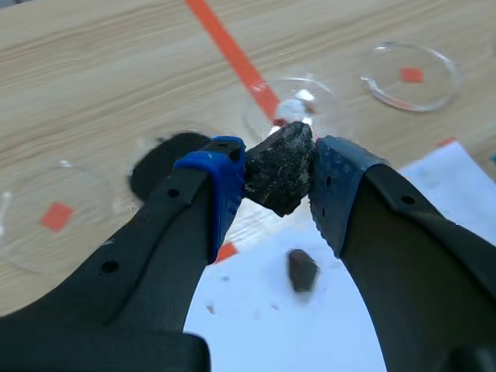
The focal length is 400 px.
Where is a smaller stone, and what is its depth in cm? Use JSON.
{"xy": [301, 268], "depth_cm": 25.8}
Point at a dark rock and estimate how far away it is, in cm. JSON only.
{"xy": [278, 167], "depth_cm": 14.8}
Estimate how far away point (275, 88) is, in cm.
37.7
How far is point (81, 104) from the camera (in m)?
0.367
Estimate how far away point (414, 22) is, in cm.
43.2
